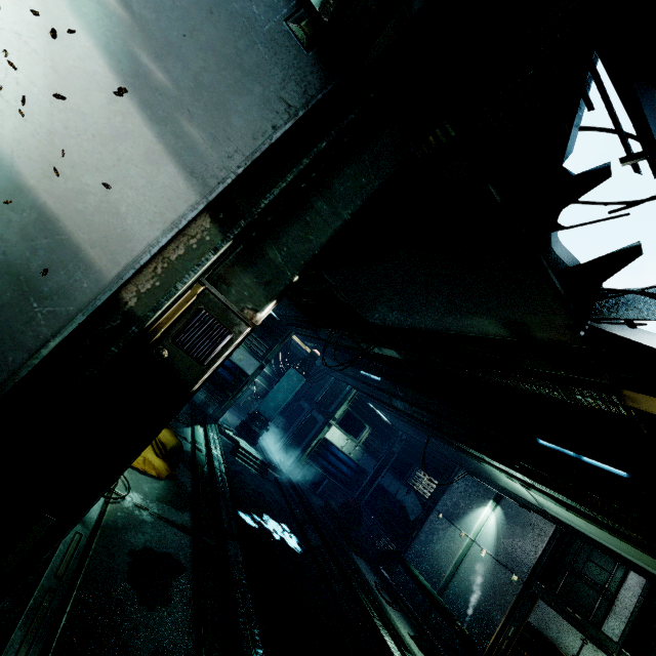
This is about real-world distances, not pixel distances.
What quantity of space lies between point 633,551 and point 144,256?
30.5 feet

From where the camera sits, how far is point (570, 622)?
743 cm

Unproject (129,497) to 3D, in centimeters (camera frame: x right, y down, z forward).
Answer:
(-283, 242, 468)

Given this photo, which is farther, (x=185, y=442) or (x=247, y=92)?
(x=185, y=442)

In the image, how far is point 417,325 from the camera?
15.2ft

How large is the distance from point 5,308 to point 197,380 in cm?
66

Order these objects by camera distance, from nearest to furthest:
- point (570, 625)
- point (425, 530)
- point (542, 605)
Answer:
point (570, 625), point (542, 605), point (425, 530)

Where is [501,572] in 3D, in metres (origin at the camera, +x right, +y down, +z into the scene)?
(4.74, 6.67, 8.95)

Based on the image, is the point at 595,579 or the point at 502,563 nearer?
the point at 595,579

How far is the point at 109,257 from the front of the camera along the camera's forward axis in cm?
120

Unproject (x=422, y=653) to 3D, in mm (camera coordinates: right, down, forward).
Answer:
(2172, 7457, 7516)

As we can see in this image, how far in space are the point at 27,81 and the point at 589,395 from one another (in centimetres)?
437

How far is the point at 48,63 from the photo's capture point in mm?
1102

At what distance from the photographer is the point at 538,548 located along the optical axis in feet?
28.7

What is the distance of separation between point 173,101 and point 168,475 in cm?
628

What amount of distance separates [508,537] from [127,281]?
1183 cm

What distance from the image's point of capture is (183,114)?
127cm

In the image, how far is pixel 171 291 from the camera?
1292 millimetres

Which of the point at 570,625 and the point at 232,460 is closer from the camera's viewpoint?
the point at 570,625

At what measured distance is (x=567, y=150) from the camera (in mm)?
1905

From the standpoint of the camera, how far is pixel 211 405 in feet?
38.4

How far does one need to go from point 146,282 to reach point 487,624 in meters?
11.6

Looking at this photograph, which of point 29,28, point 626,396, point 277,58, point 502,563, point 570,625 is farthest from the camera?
point 502,563
